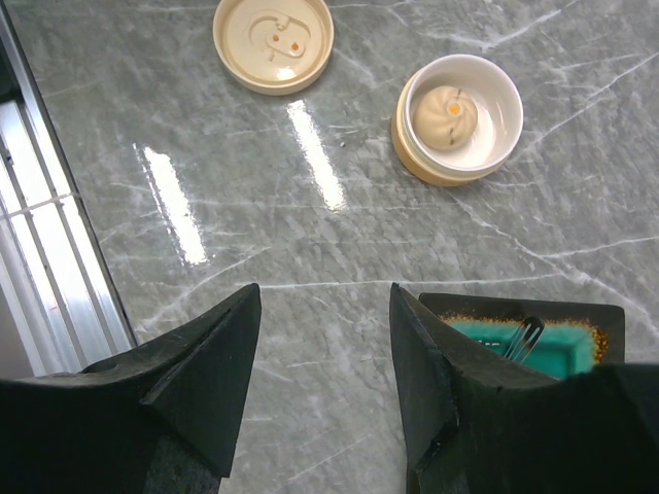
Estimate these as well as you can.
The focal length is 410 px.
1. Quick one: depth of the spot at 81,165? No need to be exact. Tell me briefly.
In this image, the depth of the spot at 81,165 is roughly 39 centimetres.
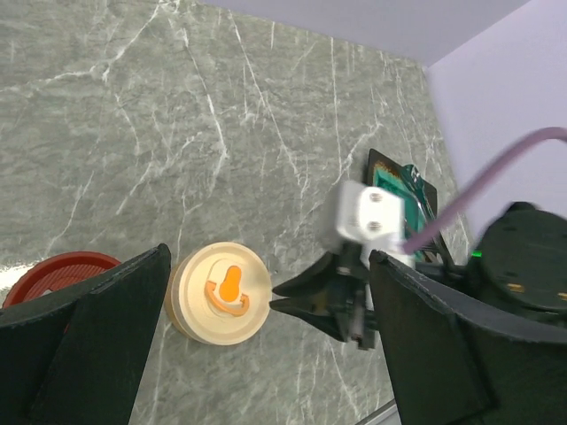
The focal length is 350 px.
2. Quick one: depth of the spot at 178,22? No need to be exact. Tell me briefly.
In this image, the depth of the spot at 178,22 is roughly 52 centimetres.
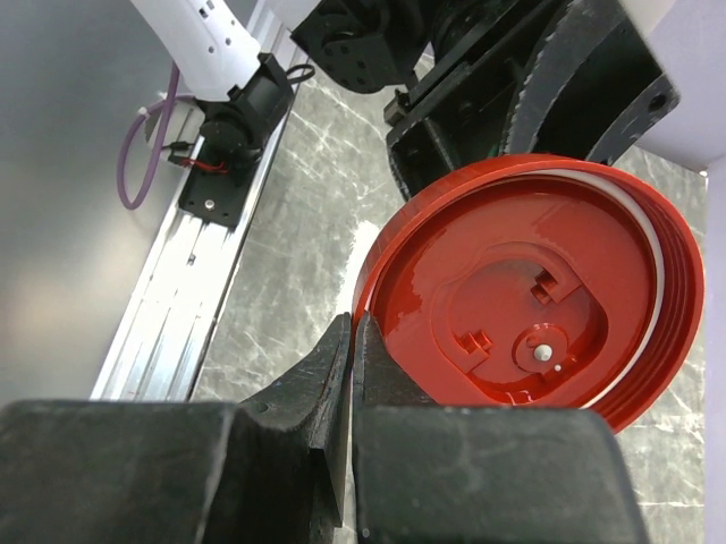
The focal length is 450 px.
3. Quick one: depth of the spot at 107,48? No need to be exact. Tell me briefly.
In this image, the depth of the spot at 107,48 is roughly 54 centimetres.
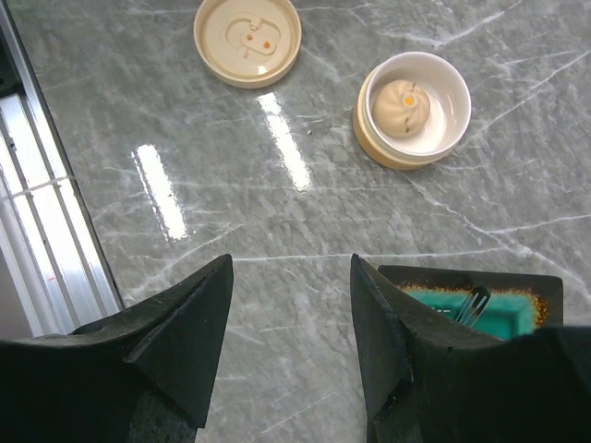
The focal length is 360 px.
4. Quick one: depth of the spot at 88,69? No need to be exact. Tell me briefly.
In this image, the depth of the spot at 88,69 is roughly 40 centimetres.
